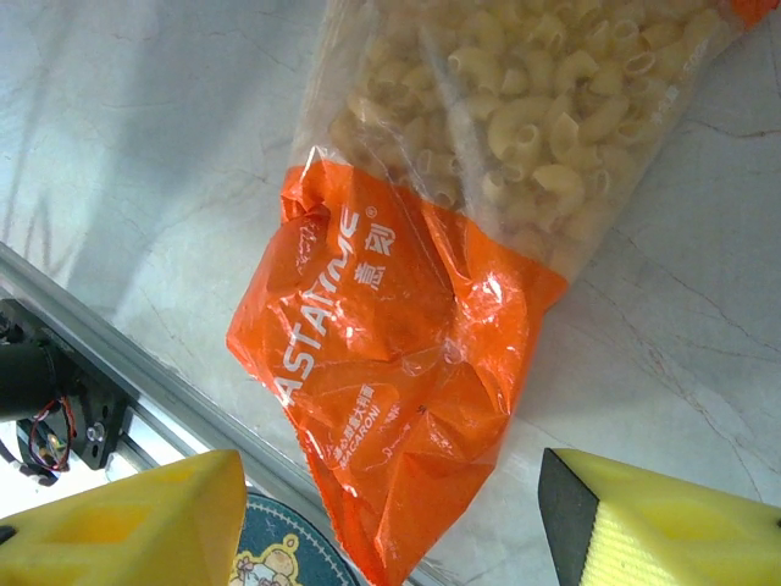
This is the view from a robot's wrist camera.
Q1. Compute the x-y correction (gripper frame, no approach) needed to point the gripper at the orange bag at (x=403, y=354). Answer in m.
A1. 0.006 to the right / 0.048 down

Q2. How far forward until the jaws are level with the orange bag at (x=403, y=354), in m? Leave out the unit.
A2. 0.115

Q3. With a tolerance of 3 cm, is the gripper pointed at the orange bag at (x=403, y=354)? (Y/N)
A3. N

